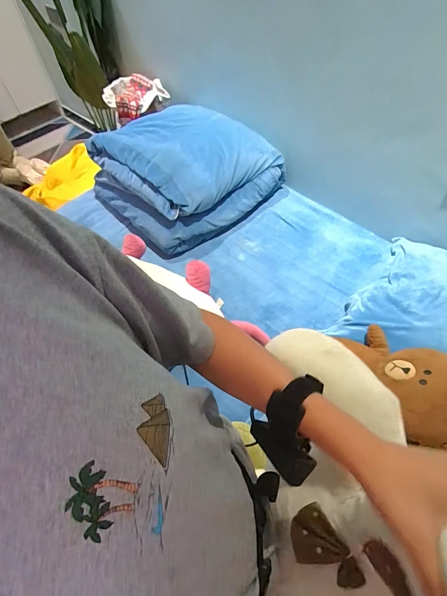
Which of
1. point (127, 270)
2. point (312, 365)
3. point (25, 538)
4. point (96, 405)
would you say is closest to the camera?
point (25, 538)

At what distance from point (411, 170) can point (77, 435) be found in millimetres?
1301

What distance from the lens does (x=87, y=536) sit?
0.154 metres

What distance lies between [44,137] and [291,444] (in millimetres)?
2729

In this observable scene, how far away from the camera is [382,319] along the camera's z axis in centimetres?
93.7

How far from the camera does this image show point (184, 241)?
1288mm

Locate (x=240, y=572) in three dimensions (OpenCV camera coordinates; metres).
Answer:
(0.014, 0.235, 0.265)

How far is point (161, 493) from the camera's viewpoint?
18.7cm

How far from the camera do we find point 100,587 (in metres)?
0.151

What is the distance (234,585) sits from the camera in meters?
0.252

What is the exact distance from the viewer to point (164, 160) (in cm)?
121.3

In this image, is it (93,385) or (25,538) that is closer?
(25,538)

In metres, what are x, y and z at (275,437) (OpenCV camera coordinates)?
(0.054, 0.142, 0.320)

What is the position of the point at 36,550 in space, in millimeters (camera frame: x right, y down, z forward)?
(-81, 110, 138)

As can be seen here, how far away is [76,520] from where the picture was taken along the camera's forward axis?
152mm

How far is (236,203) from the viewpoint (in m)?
1.332

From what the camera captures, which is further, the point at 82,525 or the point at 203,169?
the point at 203,169

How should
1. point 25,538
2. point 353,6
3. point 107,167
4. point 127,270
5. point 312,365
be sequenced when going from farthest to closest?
point 107,167, point 353,6, point 312,365, point 127,270, point 25,538

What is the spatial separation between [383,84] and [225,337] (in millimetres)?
991

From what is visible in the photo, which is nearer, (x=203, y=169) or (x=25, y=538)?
(x=25, y=538)

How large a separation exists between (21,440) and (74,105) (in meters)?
2.542

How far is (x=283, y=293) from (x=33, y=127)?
224.8 cm

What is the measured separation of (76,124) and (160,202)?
5.164ft
